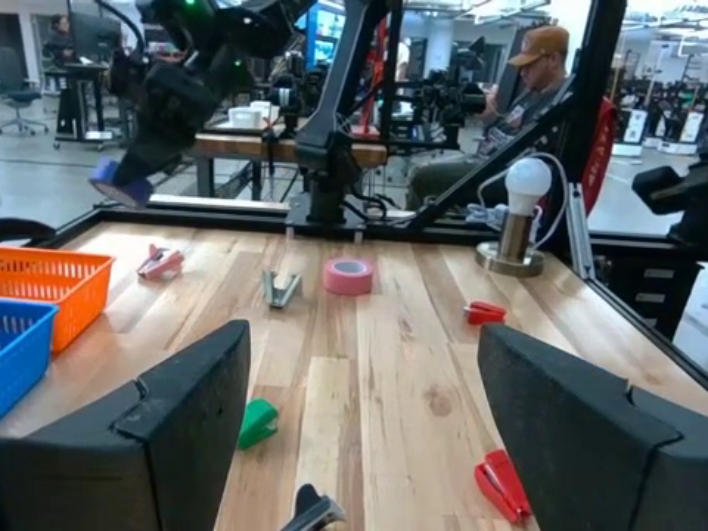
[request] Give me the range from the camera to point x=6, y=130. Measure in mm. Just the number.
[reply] 4310
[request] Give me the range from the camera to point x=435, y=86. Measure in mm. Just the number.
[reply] 2632
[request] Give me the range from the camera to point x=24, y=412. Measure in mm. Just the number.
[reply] 348
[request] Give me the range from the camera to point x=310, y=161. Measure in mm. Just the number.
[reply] 725
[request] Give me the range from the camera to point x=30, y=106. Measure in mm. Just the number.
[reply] 4394
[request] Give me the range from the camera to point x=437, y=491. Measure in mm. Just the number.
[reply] 320
